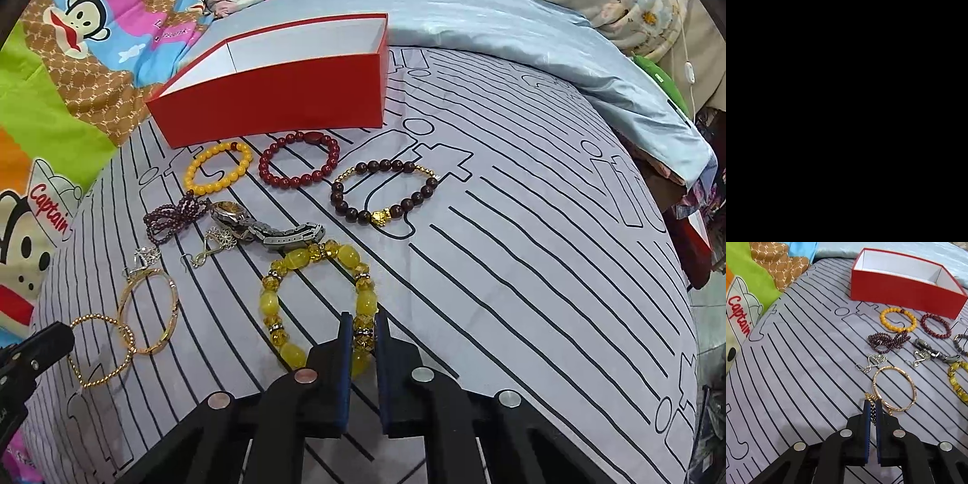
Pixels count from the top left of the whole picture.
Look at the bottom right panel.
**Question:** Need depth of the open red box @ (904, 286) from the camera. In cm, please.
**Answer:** 22.4 centimetres.

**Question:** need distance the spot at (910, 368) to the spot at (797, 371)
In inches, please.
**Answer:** 6.1 inches.

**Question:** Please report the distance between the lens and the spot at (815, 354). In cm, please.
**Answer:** 20.8 centimetres.

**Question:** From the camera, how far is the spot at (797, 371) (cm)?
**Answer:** 19.5 centimetres.

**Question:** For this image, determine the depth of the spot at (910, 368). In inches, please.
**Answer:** 7.7 inches.

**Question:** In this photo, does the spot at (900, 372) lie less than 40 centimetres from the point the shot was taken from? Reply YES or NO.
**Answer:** YES.

